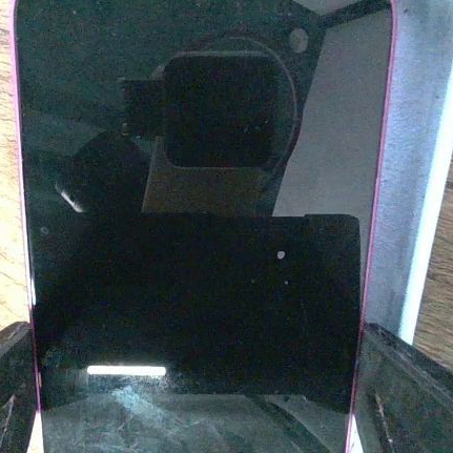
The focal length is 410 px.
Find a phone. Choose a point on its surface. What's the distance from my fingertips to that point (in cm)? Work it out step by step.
Where the fingertips would meet: pixel (195, 348), depth ~ 9.5 cm
Phone: pixel (202, 93), depth ~ 7.7 cm
Forward = object depth - fingertip depth = 7.7 - 9.5 = -1.8 cm
Right of the fingertips ~ 0.1 cm
Down from the fingertips ~ -5.5 cm
Straight-line distance = sqrt(forward**2 + right**2 + down**2) = sqrt((-1.8)**2 + 0.1**2 + (-5.5)**2) = 5.8 cm
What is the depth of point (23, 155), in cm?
8.1
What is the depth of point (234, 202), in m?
0.080
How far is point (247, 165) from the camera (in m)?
0.079
